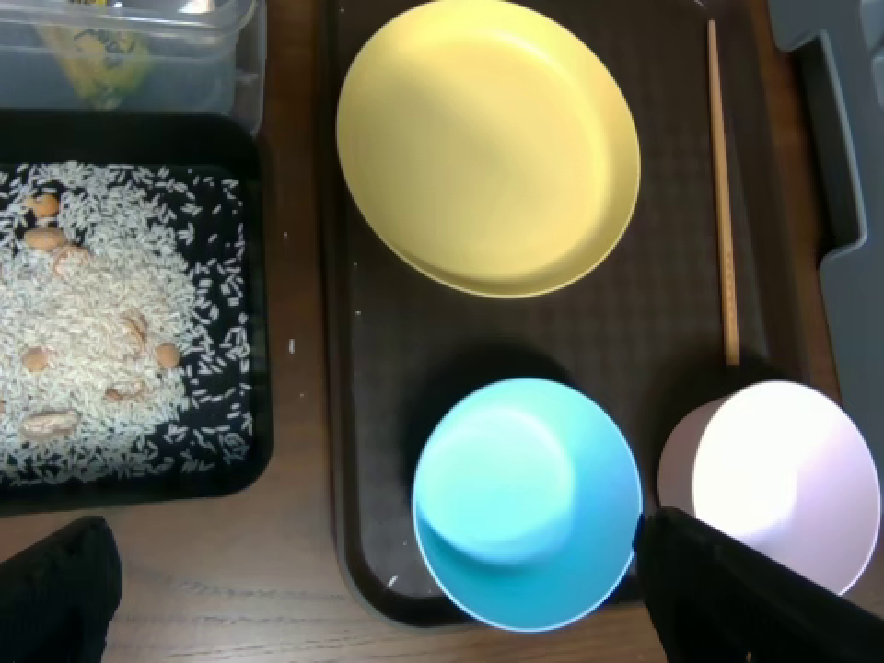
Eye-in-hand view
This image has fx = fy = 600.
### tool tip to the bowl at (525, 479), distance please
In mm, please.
Around 251 mm

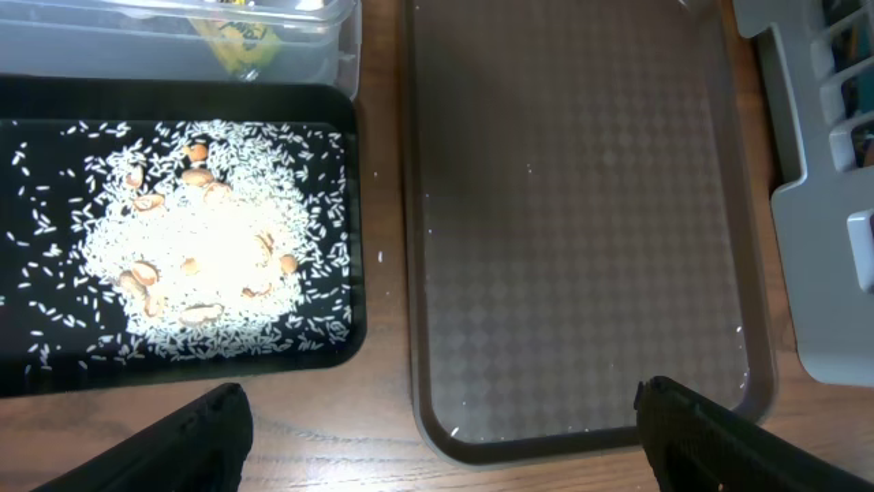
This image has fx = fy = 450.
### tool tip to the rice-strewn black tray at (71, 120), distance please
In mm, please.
Around 341 mm

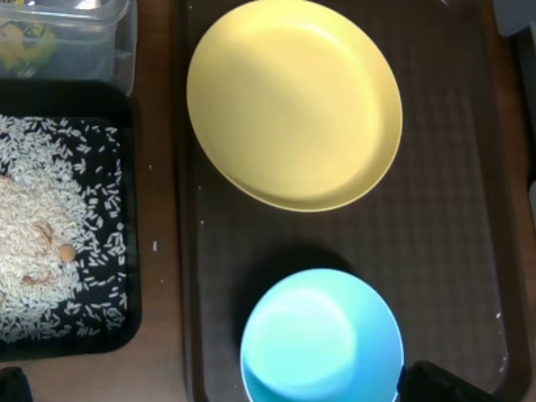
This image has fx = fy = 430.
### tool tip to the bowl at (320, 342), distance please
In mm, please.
Around 252 mm

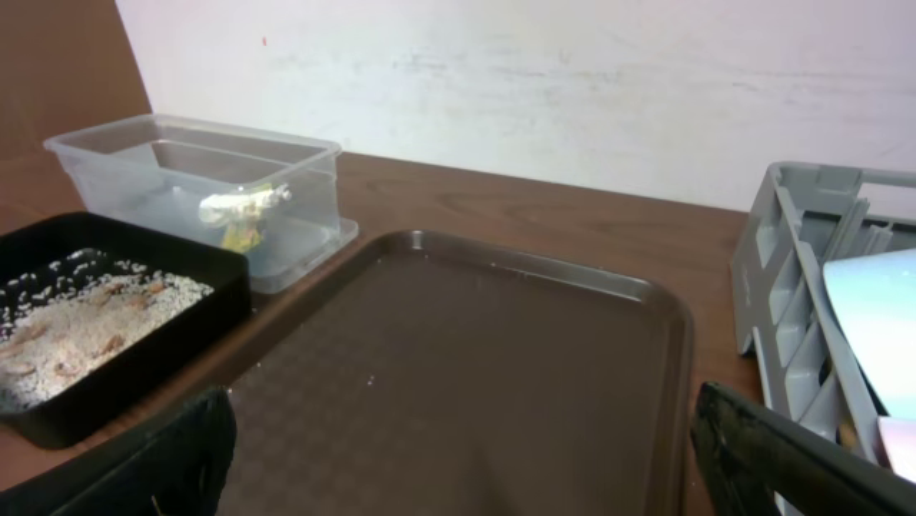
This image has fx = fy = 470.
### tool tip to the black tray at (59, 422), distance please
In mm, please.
Around 305 mm

